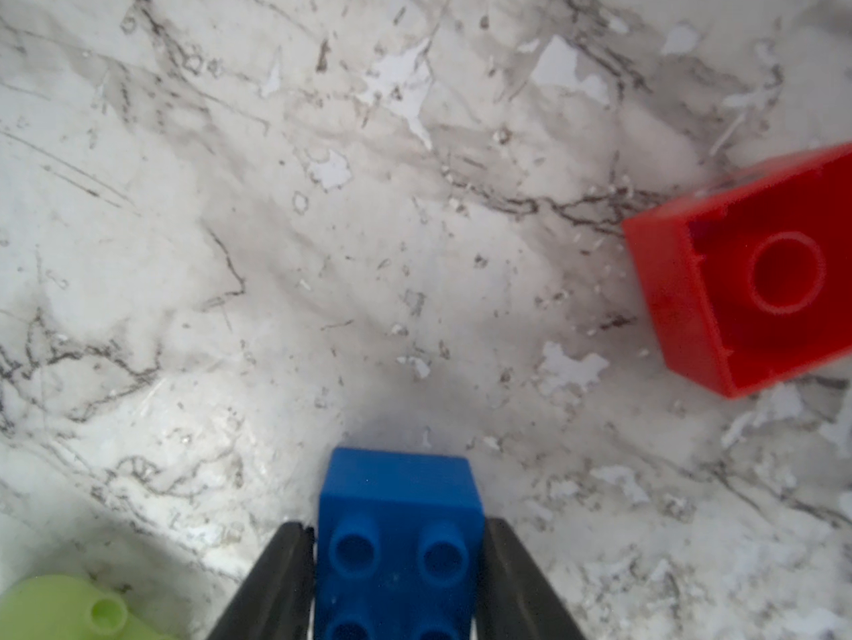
Query: What move in the gripper's own frame would carry the fingertips to the blue brick at (402,519)? Answer in centimeters.
Result: right 0.3 cm; up 1.4 cm; back 0.4 cm
